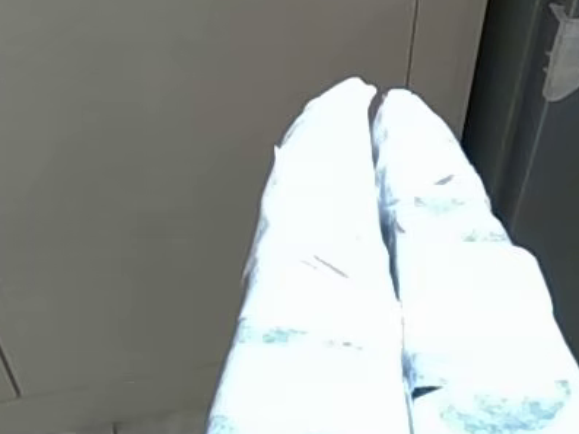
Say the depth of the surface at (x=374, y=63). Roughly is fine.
855 millimeters
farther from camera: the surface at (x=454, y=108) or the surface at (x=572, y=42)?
the surface at (x=454, y=108)
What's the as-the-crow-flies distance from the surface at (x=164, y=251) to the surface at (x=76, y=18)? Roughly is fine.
322 millimeters
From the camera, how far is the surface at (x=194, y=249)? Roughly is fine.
1021 millimeters
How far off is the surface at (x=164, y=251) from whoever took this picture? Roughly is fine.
1008 millimeters
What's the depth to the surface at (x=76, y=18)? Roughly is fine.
751 millimeters
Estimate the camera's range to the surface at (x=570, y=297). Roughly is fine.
1112 millimeters
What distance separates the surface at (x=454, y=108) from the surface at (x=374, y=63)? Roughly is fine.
109 millimeters
